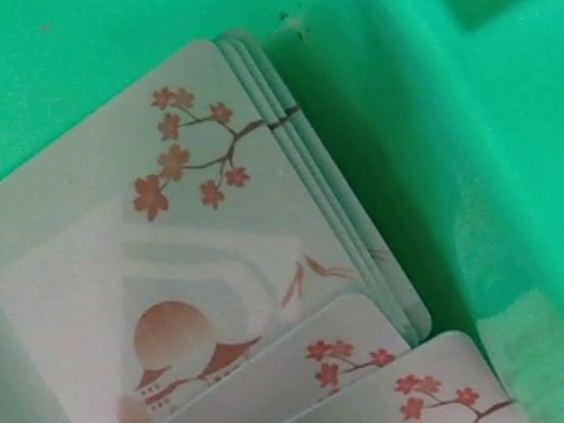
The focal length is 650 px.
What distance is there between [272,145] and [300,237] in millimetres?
14

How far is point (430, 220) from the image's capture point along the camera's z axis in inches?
3.80

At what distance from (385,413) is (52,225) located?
0.188 feet

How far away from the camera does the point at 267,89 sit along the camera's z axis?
0.316 feet

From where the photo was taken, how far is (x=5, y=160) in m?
0.100

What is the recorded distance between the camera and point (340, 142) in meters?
0.099

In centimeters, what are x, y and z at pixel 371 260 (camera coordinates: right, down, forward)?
(1.3, 0.7, 9.3)

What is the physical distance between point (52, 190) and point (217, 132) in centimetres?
2.7

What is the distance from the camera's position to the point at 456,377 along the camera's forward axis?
9.1 cm

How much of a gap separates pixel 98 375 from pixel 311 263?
0.037 meters

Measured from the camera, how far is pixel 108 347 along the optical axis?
98 millimetres

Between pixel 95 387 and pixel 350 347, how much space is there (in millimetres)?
40

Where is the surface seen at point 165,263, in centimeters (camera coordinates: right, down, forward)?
(-1.7, 0.8, 9.6)

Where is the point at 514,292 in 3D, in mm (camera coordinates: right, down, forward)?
(33, 11, 93)

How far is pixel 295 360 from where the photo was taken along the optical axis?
0.093m

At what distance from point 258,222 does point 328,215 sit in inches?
0.40

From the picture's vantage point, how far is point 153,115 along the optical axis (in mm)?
97

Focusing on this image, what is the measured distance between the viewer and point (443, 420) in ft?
0.302
